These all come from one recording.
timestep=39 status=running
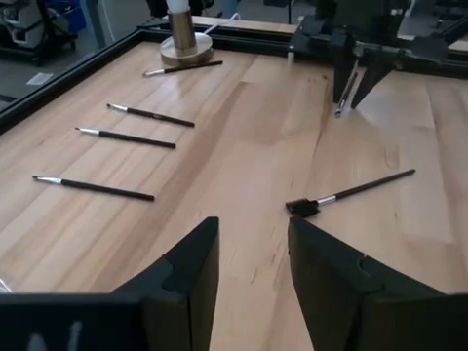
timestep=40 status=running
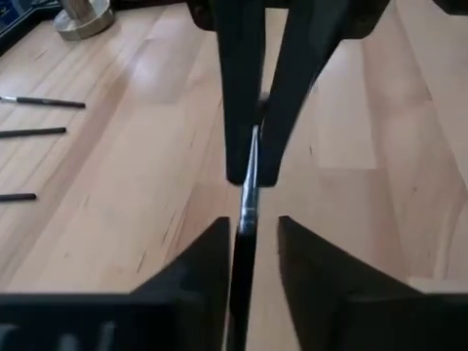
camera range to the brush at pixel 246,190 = 9.0 centimetres
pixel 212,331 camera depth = 6.6 centimetres
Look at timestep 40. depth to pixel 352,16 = 11.2 centimetres
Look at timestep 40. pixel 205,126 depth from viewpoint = 28.9 centimetres
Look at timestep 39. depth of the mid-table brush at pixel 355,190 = 32.0 centimetres
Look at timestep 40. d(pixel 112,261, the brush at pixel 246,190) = 15.8 centimetres
